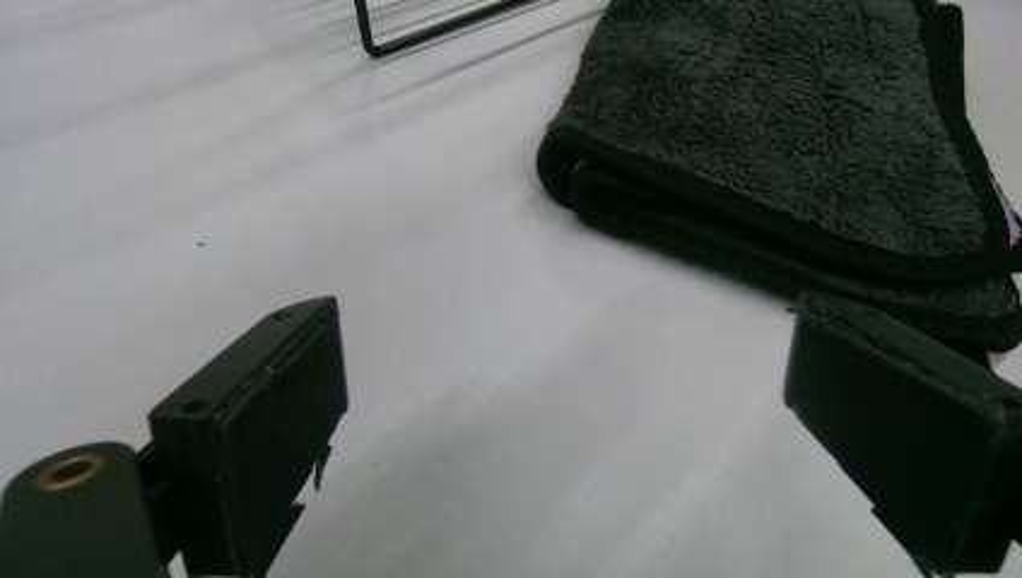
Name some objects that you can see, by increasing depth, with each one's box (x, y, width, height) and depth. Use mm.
dark gray towel: [538, 0, 484, 352], 177 mm
black wire rack: [354, 0, 181, 58], 234 mm

